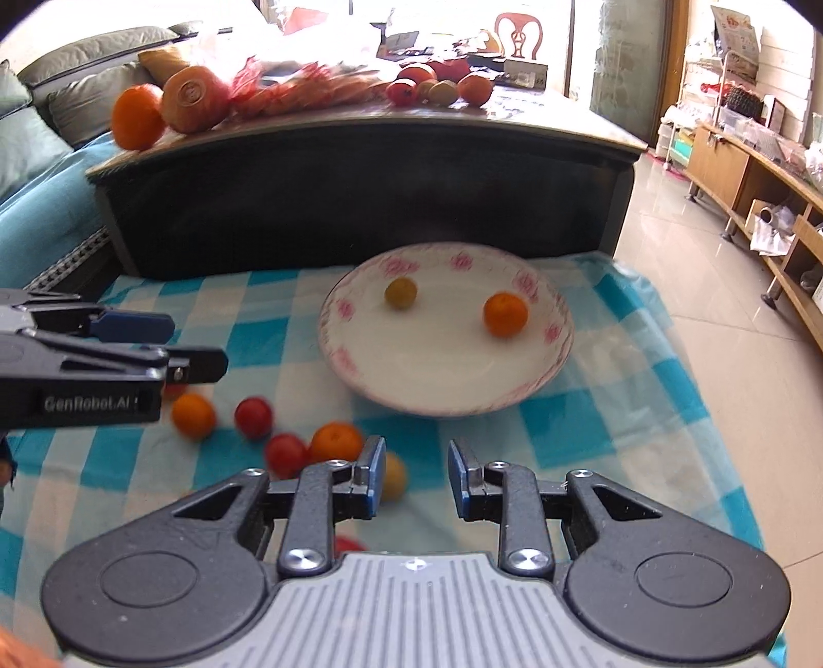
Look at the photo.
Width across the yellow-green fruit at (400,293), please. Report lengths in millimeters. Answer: 25 mm wide.
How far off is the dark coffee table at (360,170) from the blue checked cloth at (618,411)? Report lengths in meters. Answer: Looks like 0.287 m.
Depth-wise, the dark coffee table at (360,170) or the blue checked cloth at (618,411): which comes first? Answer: The blue checked cloth, I think.
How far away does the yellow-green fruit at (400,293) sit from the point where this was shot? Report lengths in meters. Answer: About 0.304 m.
